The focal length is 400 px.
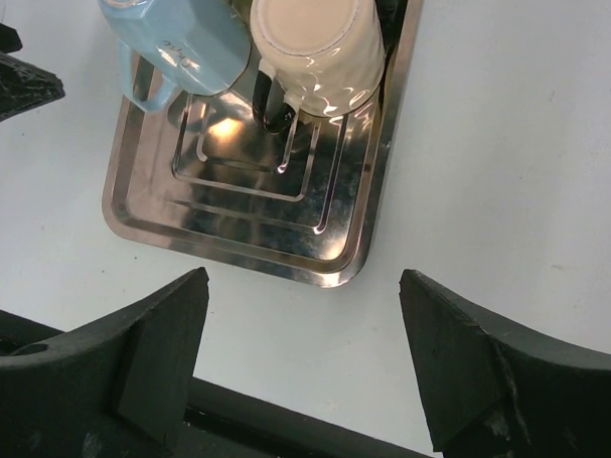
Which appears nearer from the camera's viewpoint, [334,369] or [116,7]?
[116,7]

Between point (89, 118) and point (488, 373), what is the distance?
436 millimetres

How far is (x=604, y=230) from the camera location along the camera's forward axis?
0.277 meters

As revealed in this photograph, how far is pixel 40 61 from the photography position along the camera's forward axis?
42.0cm

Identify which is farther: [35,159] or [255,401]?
[35,159]

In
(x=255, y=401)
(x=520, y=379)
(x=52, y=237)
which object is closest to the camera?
(x=520, y=379)

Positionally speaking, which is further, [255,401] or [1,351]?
[1,351]

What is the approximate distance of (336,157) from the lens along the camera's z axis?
33.0 cm

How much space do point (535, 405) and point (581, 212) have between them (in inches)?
10.85

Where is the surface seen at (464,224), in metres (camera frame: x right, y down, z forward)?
(0.122, -0.003, 0.301)

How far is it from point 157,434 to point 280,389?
0.248 metres

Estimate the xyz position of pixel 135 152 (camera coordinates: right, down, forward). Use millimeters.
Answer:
(-165, -74, 380)

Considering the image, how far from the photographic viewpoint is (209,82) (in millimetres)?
340

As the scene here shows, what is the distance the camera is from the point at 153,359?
98 millimetres

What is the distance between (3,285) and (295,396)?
33.9cm

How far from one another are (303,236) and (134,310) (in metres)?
0.236

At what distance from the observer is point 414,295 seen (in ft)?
0.429

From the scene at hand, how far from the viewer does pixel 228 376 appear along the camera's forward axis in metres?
0.346

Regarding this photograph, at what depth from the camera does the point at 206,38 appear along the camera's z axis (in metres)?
0.297

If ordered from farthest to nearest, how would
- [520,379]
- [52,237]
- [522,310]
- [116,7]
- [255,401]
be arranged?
[52,237]
[255,401]
[522,310]
[116,7]
[520,379]

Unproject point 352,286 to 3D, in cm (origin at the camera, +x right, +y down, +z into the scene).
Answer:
(3.9, 4.7, 32.1)

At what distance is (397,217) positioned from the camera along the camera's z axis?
12.40 inches

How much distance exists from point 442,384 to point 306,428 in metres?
0.259
